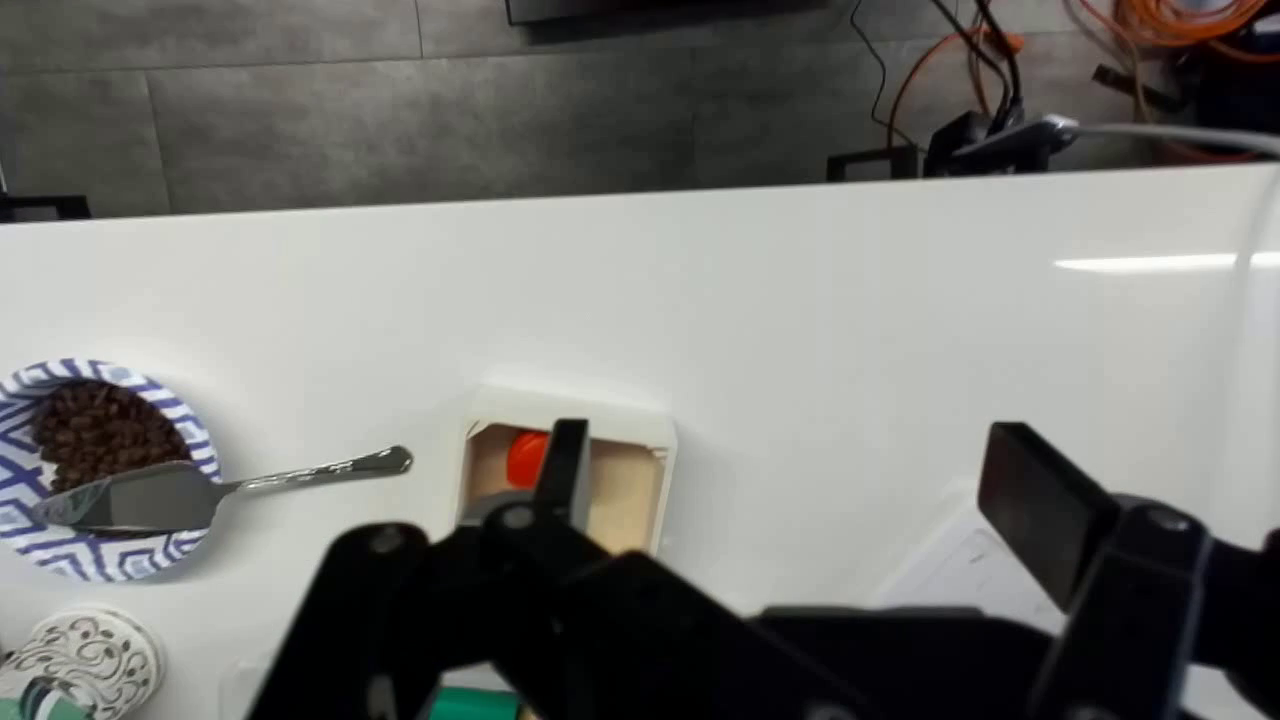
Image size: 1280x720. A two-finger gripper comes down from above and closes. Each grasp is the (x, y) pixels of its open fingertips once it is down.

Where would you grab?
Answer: [[638, 465], [693, 441]]

